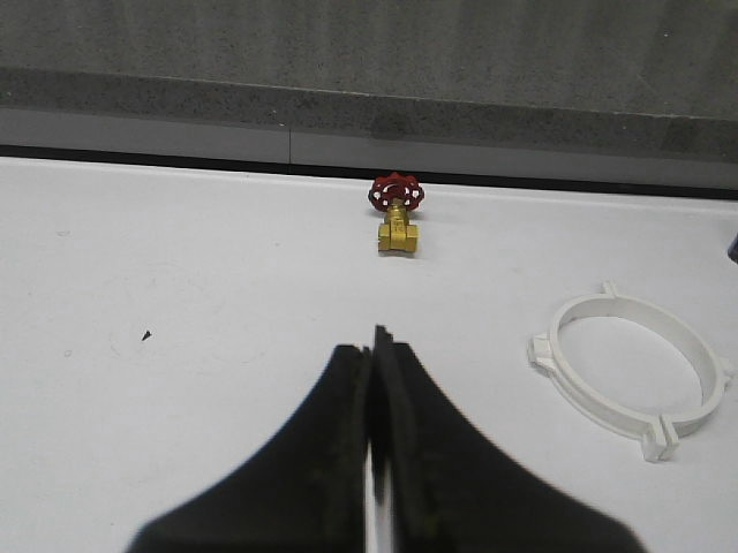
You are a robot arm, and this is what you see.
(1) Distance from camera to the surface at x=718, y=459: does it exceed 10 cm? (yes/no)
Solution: Yes
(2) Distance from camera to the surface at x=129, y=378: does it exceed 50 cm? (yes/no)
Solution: No
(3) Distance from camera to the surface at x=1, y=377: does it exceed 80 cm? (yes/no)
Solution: No
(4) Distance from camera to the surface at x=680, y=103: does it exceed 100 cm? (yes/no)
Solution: No
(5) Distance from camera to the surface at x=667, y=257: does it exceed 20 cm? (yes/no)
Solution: Yes
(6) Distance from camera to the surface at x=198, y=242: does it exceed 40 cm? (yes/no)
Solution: Yes
